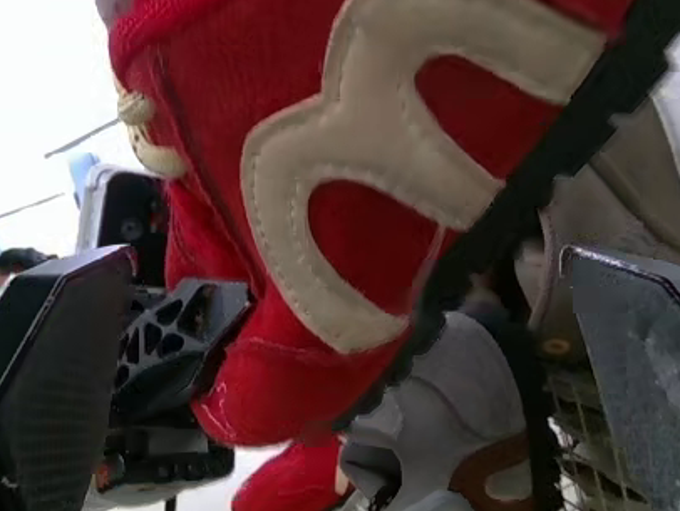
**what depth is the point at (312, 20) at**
3.7in

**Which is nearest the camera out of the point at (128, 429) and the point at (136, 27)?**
The point at (136, 27)

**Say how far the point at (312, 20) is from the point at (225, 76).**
0.7in

